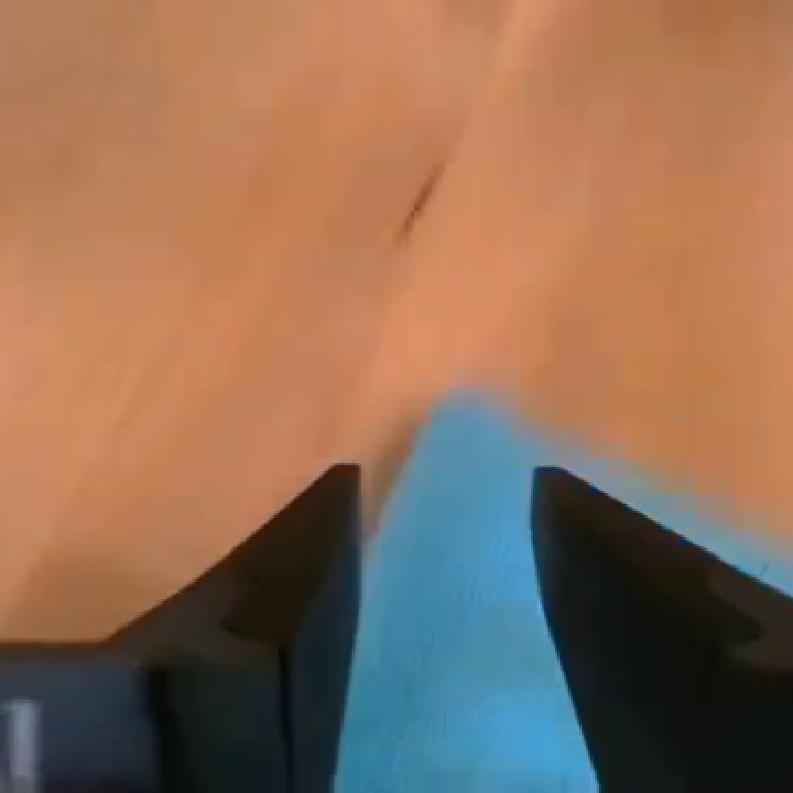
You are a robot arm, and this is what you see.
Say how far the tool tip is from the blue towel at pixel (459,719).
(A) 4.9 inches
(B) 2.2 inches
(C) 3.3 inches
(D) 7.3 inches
C
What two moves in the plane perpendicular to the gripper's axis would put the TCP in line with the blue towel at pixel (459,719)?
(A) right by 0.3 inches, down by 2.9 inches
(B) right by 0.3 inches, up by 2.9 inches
A
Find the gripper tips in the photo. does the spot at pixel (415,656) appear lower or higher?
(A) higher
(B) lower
B
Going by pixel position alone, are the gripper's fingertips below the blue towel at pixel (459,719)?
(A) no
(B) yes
A
